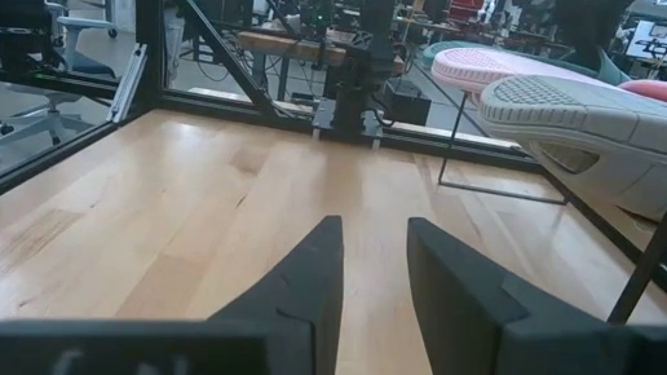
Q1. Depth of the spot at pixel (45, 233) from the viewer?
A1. About 377 mm.

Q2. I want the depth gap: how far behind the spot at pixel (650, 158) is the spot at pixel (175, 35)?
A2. About 536 mm.

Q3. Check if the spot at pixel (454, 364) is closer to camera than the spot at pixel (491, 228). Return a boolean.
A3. True

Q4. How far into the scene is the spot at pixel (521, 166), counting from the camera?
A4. About 779 mm.

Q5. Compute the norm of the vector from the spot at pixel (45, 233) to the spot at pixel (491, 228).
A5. About 495 mm.

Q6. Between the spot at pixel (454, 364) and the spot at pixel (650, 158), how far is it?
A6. About 202 mm.

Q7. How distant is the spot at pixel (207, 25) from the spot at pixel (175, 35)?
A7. About 84 mm.

